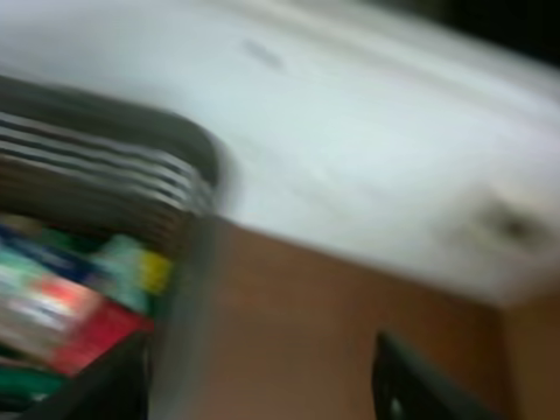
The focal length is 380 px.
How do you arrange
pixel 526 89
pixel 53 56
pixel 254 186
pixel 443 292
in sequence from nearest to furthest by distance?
pixel 526 89
pixel 53 56
pixel 254 186
pixel 443 292

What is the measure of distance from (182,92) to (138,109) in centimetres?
6.4

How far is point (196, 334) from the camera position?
546 mm

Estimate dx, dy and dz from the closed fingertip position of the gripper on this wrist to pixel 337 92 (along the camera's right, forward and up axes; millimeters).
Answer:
(66, 311, 160)

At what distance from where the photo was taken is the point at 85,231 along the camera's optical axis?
19.93 inches

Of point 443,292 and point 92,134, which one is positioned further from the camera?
point 443,292

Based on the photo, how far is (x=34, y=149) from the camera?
0.416 m

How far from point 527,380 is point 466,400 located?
0.768m

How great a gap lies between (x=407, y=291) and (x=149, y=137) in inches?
20.91

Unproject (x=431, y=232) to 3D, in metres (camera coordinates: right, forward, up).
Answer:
(0.231, 0.591, -0.035)

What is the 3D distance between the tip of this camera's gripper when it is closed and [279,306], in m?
0.526

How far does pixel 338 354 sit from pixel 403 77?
41.9 centimetres

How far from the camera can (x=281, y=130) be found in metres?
0.463

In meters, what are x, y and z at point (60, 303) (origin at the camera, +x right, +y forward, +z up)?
(-0.253, 0.422, -0.108)

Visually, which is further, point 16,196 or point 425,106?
point 16,196

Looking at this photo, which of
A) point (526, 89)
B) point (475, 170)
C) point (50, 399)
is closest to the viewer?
point (50, 399)

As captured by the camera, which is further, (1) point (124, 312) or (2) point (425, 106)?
(1) point (124, 312)

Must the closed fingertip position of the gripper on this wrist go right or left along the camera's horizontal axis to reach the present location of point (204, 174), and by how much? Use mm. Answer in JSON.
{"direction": "left", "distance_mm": 79}

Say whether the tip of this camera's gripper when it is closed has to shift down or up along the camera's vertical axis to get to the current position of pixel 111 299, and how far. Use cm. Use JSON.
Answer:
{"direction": "down", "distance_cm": 7.4}

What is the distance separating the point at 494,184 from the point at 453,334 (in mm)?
323

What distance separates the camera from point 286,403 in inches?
21.03

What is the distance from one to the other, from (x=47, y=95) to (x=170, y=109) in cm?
13.7

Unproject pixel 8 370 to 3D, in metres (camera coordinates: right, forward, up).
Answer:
(-0.280, 0.375, -0.166)

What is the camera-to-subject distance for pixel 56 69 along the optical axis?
434 mm

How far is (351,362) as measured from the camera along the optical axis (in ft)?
1.960

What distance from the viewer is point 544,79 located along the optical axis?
1.198ft

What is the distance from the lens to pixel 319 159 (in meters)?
0.495
